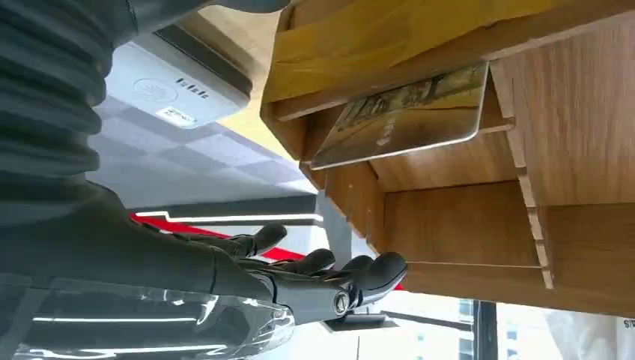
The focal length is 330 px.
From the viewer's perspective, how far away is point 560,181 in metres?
0.184

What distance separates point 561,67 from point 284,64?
0.405 ft

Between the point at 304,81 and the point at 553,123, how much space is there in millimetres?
124

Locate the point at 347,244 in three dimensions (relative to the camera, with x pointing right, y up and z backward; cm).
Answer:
(11.9, -24.8, -130.6)

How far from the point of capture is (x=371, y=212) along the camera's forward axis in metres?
0.226

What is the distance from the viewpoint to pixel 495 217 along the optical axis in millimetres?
194

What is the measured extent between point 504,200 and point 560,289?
0.058 m

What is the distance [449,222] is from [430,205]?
17mm

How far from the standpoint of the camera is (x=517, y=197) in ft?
0.627

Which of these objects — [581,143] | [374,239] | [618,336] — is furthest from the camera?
[618,336]

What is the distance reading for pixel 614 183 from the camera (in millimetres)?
174

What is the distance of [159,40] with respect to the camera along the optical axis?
18.7 cm

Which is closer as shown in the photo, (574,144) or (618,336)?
(574,144)

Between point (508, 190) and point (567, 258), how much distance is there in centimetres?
5.0

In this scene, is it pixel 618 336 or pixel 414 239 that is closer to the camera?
pixel 414 239

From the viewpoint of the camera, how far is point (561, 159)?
172 mm

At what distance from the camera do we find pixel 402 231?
22.8 centimetres

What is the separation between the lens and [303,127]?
179 millimetres

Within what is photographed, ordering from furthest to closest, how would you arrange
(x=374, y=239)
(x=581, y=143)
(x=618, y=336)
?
(x=618, y=336) → (x=374, y=239) → (x=581, y=143)

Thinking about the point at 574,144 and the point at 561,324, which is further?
the point at 561,324

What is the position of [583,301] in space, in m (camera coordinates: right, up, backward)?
(0.147, -0.066, -0.177)

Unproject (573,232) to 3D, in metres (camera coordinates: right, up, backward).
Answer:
(0.151, -0.029, -0.189)

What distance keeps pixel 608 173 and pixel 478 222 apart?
6.9 cm
